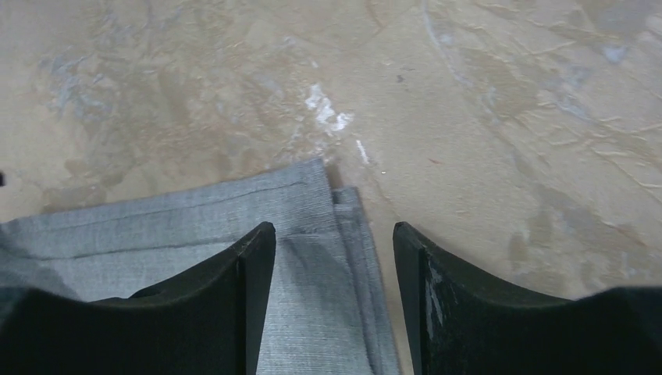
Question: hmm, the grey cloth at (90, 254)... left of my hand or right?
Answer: left

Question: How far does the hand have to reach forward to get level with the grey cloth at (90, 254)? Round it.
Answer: 2 cm

